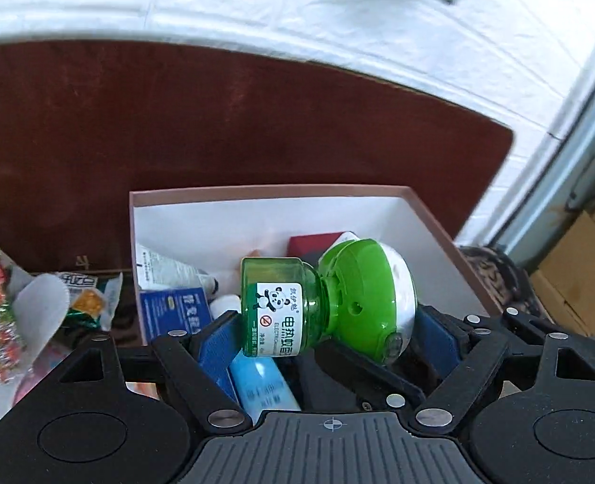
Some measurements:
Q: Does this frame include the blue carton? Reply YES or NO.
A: YES
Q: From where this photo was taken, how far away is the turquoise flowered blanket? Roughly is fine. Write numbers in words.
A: no turquoise flowered blanket visible
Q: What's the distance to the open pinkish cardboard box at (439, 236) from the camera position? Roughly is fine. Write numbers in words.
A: fourteen inches
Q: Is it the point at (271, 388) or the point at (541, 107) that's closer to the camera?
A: the point at (271, 388)
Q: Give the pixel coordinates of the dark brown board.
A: (221, 122)
